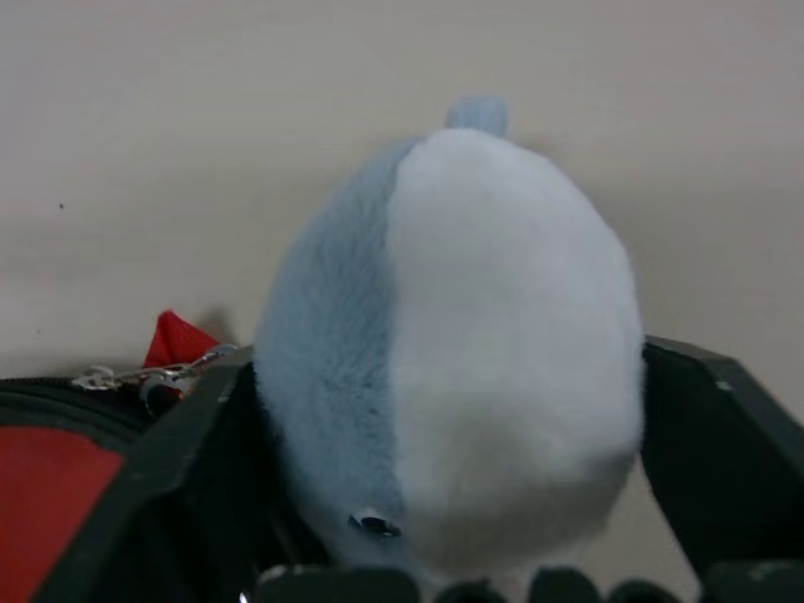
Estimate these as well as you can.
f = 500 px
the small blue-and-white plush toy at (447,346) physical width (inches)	3
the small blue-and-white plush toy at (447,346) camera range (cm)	7
